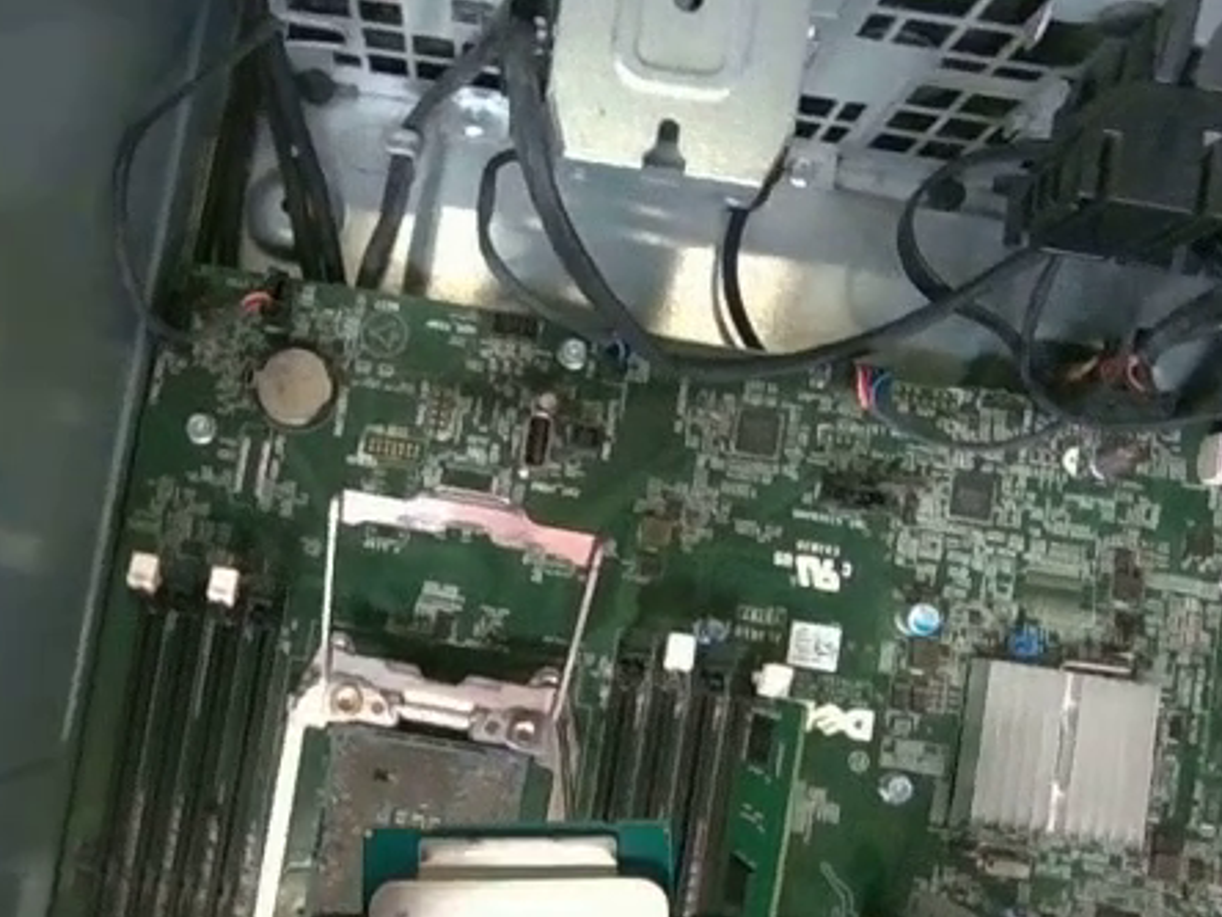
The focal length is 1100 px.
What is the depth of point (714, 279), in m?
0.305
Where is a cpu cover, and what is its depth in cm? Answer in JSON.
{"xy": [452, 519], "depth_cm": 28.8}
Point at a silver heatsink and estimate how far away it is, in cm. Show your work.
Location: (1058, 753)
Endpoints: (963, 742), (1152, 765)
Apparent span = sqrt((1152 - 963)**2 + (765 - 742)**2) = 190 px
Real span ~ 4.6 cm
Depth = focal length * real span / apparent span = 1100 * 4.6 / 190 = 26.6 cm
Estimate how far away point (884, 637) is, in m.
0.284
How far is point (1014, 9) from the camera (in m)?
0.227
